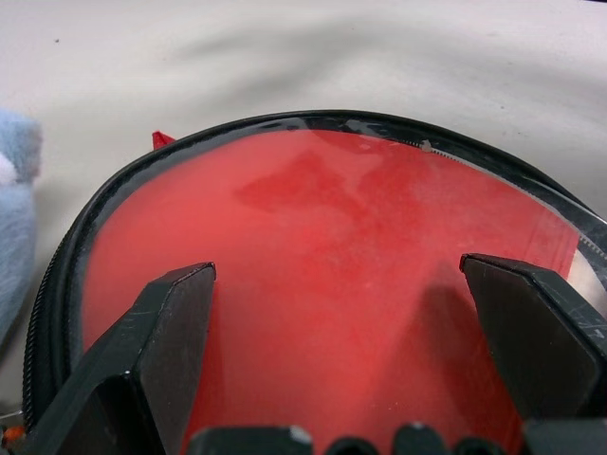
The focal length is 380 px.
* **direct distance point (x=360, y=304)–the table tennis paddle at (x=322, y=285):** 1.3 cm
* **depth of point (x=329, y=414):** 8.8 cm
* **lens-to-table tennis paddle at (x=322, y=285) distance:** 11.3 cm
